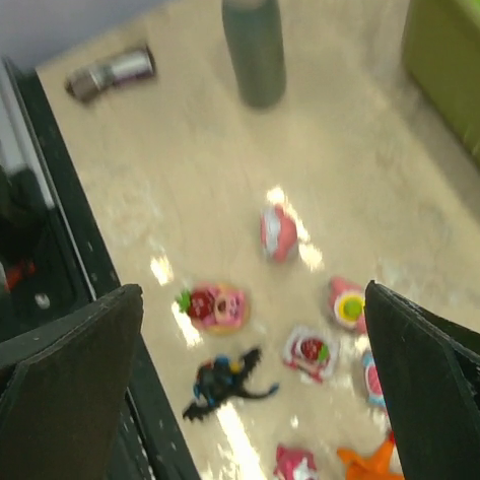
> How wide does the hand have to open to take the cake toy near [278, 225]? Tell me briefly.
About 3.7 cm, judging by the image.
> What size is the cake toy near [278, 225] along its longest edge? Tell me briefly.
5.9 cm or so.
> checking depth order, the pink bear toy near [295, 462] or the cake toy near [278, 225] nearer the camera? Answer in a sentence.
The pink bear toy is closer to the camera.
